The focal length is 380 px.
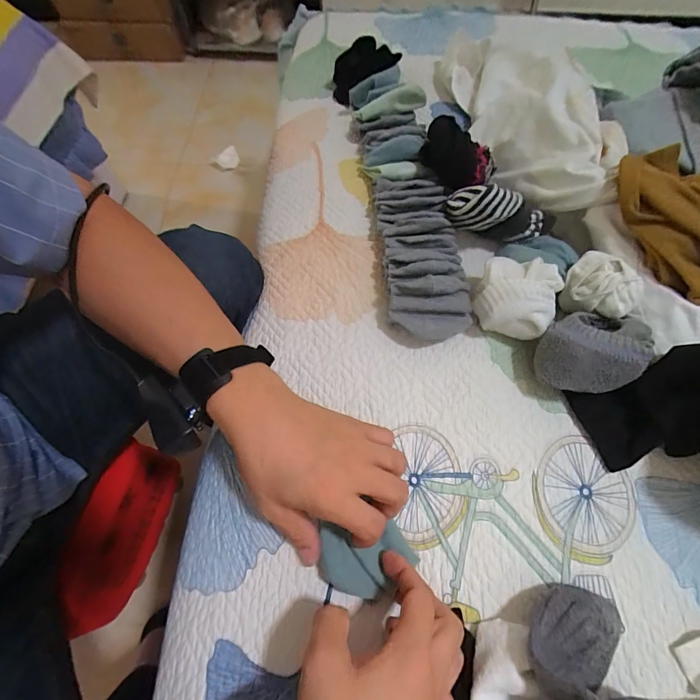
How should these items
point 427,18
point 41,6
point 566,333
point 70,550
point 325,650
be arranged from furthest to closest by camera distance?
1. point 41,6
2. point 427,18
3. point 70,550
4. point 566,333
5. point 325,650

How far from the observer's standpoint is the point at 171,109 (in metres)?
1.394

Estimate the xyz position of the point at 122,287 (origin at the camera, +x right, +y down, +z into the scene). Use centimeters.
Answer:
(-19.3, -5.3, 31.8)

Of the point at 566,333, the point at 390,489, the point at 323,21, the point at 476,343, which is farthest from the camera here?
the point at 323,21

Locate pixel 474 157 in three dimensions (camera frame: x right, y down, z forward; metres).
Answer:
(0.157, -0.244, 0.475)

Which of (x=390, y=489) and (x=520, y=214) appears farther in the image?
(x=520, y=214)

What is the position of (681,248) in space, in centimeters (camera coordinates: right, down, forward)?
(33.2, -10.2, 37.6)

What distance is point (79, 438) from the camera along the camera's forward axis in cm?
45.0

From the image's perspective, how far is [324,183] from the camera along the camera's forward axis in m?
0.530

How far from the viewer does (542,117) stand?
1.515ft

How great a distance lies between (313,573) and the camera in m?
0.336

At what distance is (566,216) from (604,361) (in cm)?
20.7

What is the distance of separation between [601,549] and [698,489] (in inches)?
4.60

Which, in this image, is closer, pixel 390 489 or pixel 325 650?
pixel 325 650

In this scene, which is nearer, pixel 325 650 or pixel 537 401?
pixel 325 650

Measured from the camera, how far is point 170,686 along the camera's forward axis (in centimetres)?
31.0

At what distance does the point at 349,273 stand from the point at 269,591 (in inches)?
13.42

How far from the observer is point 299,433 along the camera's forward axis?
0.997ft

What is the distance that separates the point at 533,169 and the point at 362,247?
0.754 feet

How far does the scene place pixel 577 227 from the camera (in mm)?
460

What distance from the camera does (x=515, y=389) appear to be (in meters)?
0.405

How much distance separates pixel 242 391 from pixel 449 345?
238 mm

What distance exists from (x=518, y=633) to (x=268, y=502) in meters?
0.228
